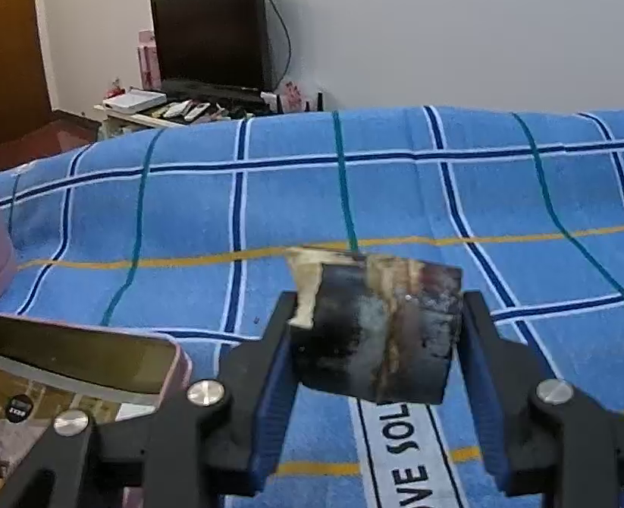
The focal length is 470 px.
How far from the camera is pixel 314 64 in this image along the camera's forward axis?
165.8cm

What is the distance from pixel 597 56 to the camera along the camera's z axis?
100.7 centimetres

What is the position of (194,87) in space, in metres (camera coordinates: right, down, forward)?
(-0.556, -0.736, 1.978)

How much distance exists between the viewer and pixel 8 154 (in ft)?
10.40

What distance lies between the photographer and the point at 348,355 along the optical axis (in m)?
0.10

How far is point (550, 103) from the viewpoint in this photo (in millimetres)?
1168

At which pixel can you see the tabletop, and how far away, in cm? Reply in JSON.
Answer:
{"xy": [547, 185], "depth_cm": 32.5}

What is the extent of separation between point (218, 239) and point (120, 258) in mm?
79

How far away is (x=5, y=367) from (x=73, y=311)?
6.3 centimetres

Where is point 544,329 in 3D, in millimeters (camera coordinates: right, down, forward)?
(122, 44, 223)

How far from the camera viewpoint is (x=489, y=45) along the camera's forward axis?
120.3 centimetres

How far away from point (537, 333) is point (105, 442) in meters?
0.21

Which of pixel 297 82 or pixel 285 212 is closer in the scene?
pixel 285 212

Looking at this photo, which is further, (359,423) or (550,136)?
(550,136)

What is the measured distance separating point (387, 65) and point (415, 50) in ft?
0.40

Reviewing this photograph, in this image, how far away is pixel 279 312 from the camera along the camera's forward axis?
0.359 feet

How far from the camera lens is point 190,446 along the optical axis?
0.07 m

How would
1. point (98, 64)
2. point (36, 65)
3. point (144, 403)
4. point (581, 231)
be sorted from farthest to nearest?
point (36, 65) → point (98, 64) → point (581, 231) → point (144, 403)
